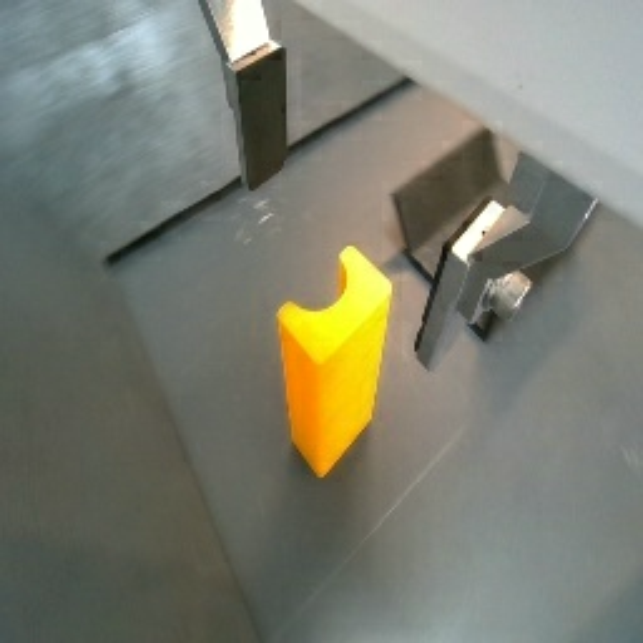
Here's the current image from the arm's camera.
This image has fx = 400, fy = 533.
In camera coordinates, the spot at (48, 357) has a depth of 0.219 m.
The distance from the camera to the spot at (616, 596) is 0.212 m.
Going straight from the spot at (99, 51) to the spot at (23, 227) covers 0.124 m.
